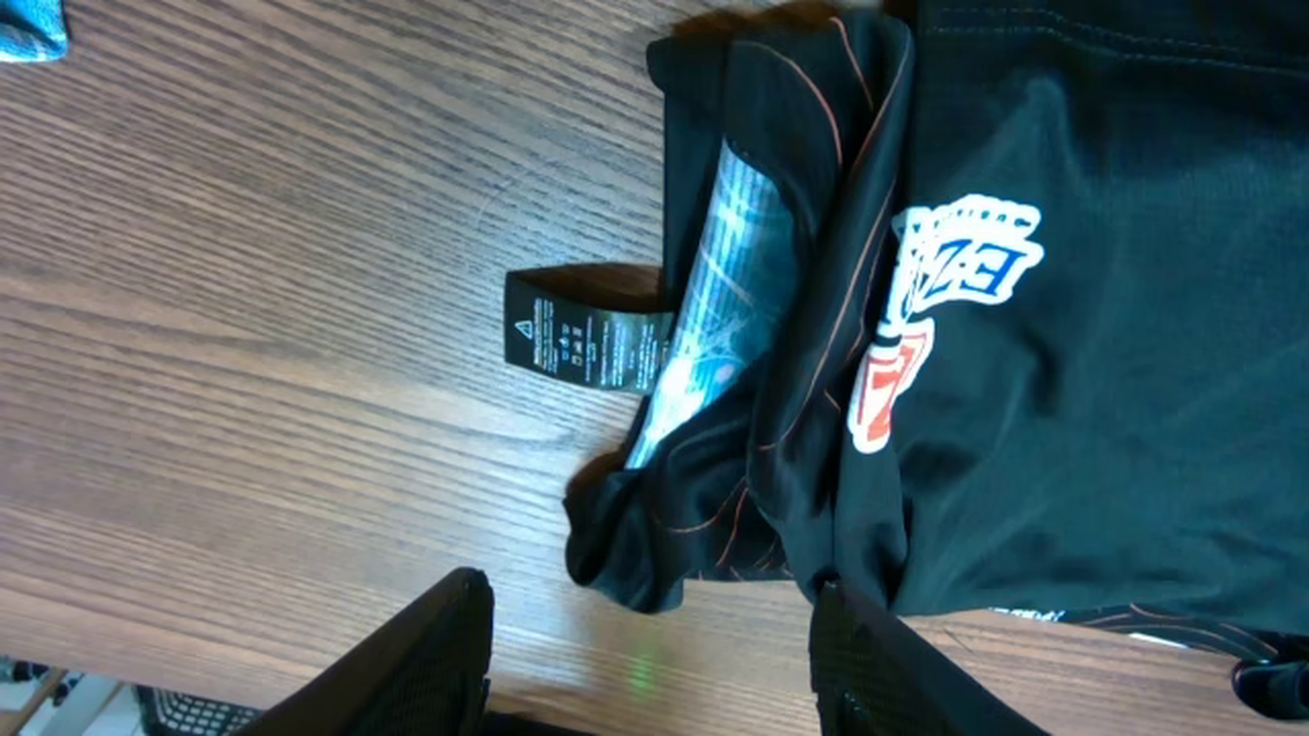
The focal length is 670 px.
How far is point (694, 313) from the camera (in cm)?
16.6
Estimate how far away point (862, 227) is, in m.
0.122
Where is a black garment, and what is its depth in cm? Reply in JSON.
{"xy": [1085, 479], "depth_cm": 18.0}
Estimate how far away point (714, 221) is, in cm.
15.0
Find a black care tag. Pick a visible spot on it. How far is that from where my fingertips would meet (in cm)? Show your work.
Where the fingertips would meet: at (649, 604), depth ≈ 9.5 cm
Black care tag: at (598, 348), depth ≈ 17.7 cm
Forward = object depth − fingertip depth = 17.7 − 9.5 = 8.2 cm
Right of the fingertips ≈ -1.5 cm
Down from the fingertips ≈ -3.9 cm
Total distance = √(forward² + right² + down²) = √(8.2² + (-1.5)² + (-3.9)²) = 9.2 cm
